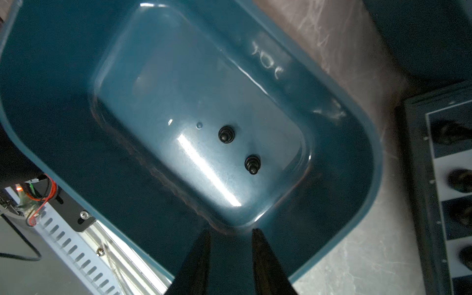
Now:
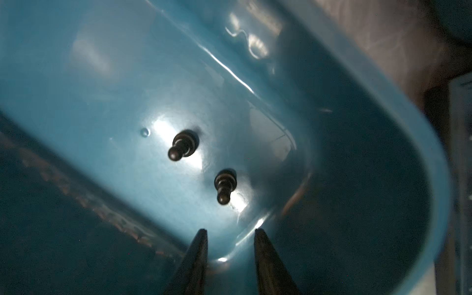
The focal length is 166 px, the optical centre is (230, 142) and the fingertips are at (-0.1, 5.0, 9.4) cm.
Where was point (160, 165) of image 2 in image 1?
[207, 149]
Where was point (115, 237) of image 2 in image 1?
[172, 197]
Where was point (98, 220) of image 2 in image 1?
[161, 185]
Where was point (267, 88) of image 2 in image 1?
[284, 98]
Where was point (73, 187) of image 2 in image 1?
[145, 160]
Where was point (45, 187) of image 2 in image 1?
[128, 158]
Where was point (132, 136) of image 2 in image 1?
[191, 128]
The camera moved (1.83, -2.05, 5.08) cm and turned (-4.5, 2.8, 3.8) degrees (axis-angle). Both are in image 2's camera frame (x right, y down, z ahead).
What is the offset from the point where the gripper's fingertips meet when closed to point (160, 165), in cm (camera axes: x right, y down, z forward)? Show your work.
In image 1: (207, 149)
Lens distortion: small
With the camera's turn undone = (207, 149) rotated by (4.5, -2.8, -3.8) degrees = (199, 138)
Disparity in x = 199 - 160 = 39 px
Pixels from centre = 199 - 230 = -31 px
Depth = (focal length * move right - pixels from centre * move ahead) / disparity = (166 * 1.83 - (-31) * 5.08) / 39 = (303.78 - (-157.48)) / 39 = 461.26 / 39 = 11.8 cm
Right of the camera = (x - centre x) * depth / focal length = (160 - 230) * 11.8 / 166 = -5.0 cm
Down from the camera = (y - centre y) * depth / focal length = (165 - 142) * 11.8 / 166 = 1.6 cm
From the fingertips = (right, down, depth) - fingertips = (-5.0, 1.6, 11.8) - (-0.1, 5.0, 9.4) = (-4.9, -3.4, 2.4) cm
If I closed now, would that point be between the fingertips? no
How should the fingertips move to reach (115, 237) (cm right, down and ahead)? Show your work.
In image 1: (172, 197)
Lens distortion: small
With the camera's turn undone = (172, 197) rotated by (4.5, -2.8, -3.8) degrees = (168, 188)
Disparity in x = 168 - 115 = 53 px
Pixels from centre = 168 - 230 = -62 px
Depth = (focal length * move right - pixels from centre * move ahead) / disparity = (166 * 1.83 - (-62) * 5.08) / 53 = (303.78 - (-314.96)) / 53 = 618.74 / 53 = 11.7 cm
Right of the camera: about -8.1 cm
Down from the camera: about 6.3 cm
From the fingertips = (right, down, depth) - fingertips = (-8.1, 6.3, 11.7) - (-0.1, 5.0, 9.4) = (-8.0, 1.3, 2.3) cm
If I closed now, would that point be between the fingertips? no
